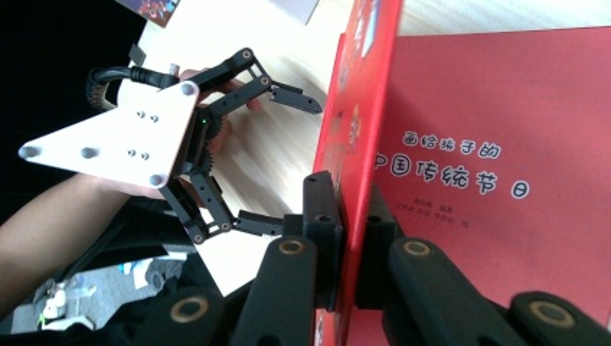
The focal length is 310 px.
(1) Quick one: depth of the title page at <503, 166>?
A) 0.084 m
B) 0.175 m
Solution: B)
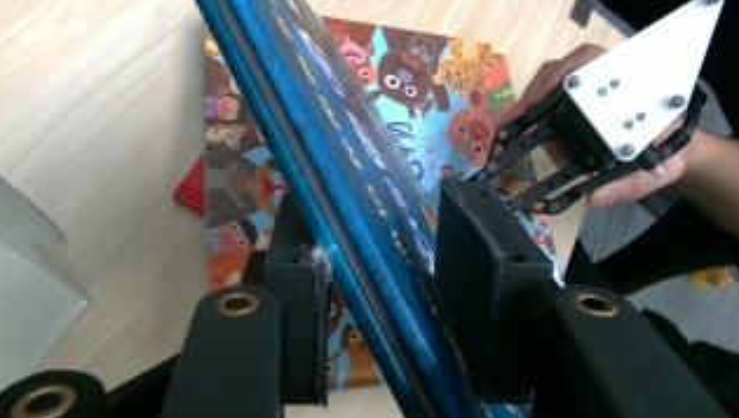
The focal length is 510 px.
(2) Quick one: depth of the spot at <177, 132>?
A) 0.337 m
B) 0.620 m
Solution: A)
